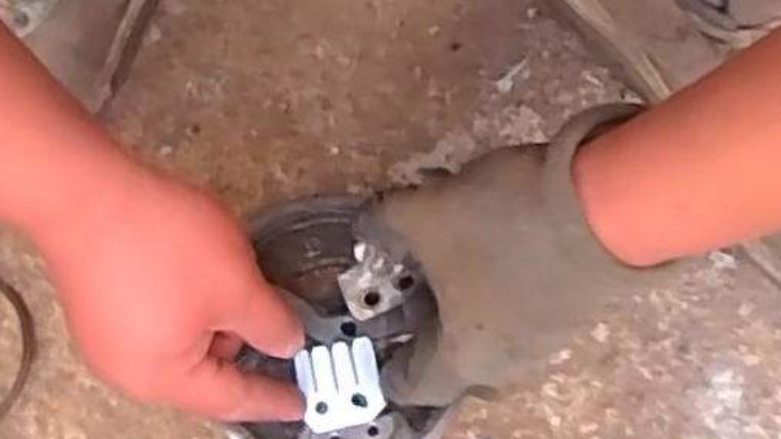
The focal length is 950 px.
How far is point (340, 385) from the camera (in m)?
0.48
